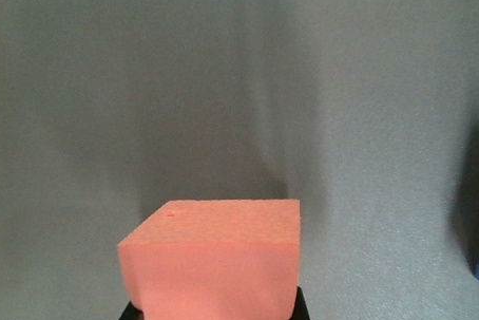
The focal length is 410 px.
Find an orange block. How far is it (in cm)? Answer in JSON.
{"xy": [209, 266], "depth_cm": 12.9}
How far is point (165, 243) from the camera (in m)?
0.129
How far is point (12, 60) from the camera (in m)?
0.220
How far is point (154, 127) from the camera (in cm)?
21.1
